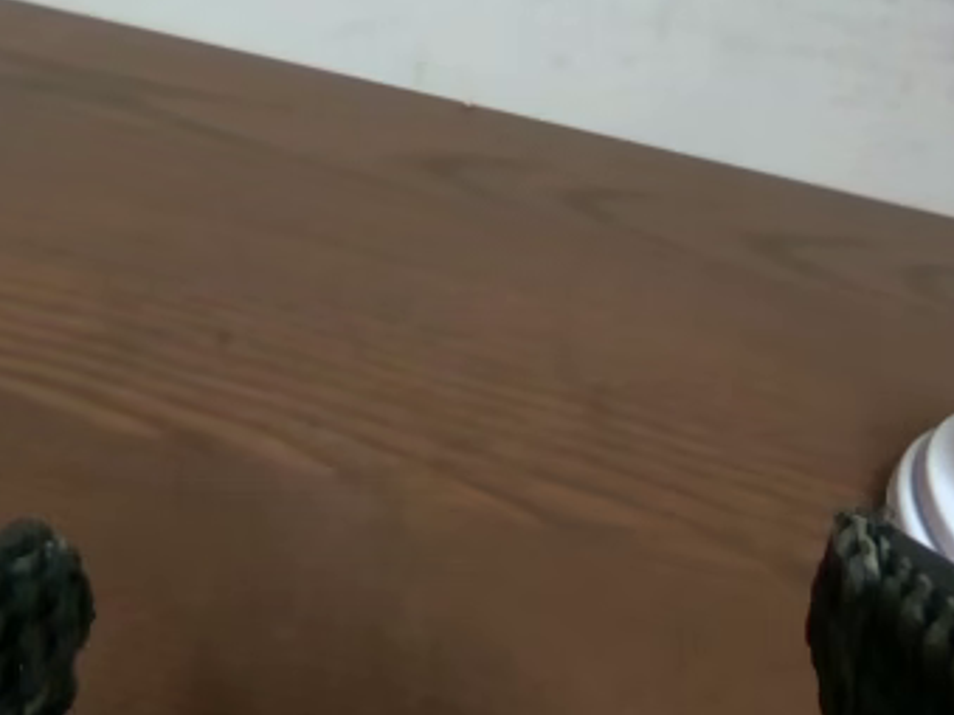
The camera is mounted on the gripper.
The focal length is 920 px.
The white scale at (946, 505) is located 287 mm from the end effector's fingertips.
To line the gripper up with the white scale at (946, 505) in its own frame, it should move 172 mm right and 147 mm down.
